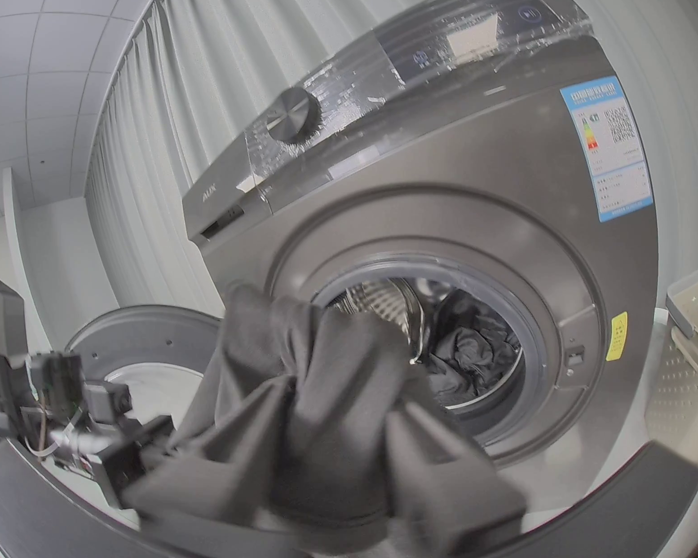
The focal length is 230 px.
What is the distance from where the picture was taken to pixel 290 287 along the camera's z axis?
31.6cm

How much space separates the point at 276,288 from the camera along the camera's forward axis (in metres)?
0.327

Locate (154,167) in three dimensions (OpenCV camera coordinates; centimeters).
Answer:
(-127.6, -72.3, 112.1)

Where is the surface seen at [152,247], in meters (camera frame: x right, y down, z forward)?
(-1.558, -0.230, 1.460)

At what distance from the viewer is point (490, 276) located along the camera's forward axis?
0.667ft

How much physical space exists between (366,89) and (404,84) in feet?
0.114

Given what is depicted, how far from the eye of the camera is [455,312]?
0.536 meters

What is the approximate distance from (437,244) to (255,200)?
21.7cm

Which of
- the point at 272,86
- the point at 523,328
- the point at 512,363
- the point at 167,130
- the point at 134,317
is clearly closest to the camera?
the point at 523,328

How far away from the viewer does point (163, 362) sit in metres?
0.271

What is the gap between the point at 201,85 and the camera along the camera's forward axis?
772mm

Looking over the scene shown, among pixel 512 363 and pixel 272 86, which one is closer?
pixel 512 363

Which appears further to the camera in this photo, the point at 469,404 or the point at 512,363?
the point at 512,363

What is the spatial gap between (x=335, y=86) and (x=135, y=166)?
6.770 feet

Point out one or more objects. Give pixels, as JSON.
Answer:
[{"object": "cloth", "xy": [318, 399]}]

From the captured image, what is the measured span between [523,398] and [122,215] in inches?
113.18

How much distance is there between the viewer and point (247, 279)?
339 millimetres

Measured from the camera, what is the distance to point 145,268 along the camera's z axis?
1.661m
